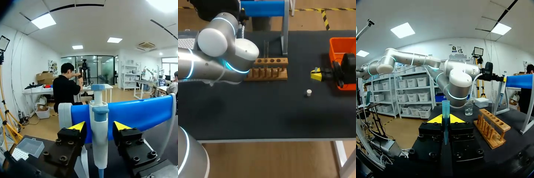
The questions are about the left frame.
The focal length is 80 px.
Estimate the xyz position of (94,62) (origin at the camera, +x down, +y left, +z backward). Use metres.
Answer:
(-1.957, -0.382, -5.494)

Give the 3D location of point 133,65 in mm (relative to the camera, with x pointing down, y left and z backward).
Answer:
(-1424, -2601, -3993)

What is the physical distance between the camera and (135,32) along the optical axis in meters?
1.903

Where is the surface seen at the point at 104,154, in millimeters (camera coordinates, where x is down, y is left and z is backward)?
(96, -18, -85)

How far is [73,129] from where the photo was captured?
0.081 m

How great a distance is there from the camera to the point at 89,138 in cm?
11.3

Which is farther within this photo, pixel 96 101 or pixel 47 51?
pixel 47 51

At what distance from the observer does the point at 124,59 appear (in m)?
4.059

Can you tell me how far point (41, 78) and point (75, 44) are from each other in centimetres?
255.5

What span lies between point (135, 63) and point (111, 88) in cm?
363.7

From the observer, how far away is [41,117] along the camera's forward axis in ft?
5.636

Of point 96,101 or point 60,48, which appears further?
point 60,48

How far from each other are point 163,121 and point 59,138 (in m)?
0.226

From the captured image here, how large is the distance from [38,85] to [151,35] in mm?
3985

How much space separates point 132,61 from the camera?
3960mm

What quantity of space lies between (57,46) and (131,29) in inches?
142.27

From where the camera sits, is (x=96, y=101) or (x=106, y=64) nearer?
(x=96, y=101)

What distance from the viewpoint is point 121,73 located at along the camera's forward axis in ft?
14.209

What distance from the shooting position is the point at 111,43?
11.542 feet

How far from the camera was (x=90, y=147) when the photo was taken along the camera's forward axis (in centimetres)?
28.4

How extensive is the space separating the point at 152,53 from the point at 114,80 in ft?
11.543

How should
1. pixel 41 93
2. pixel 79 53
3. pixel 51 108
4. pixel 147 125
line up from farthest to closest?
pixel 79 53 → pixel 51 108 → pixel 41 93 → pixel 147 125

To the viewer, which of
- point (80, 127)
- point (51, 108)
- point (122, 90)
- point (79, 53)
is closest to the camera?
point (80, 127)
